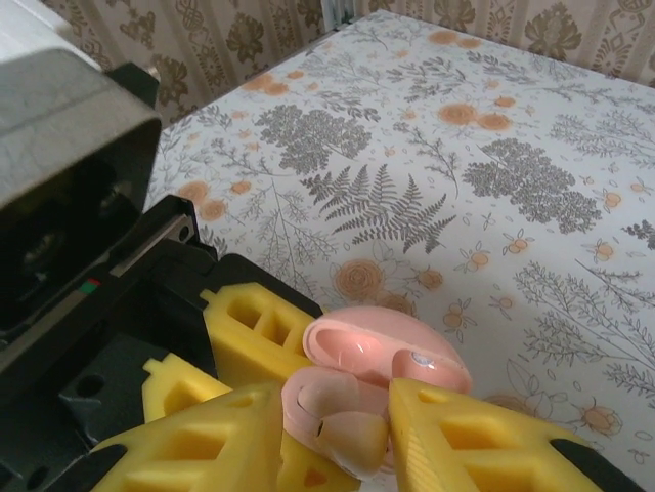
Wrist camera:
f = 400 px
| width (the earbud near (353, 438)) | 0.02 m |
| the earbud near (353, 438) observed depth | 0.10 m |
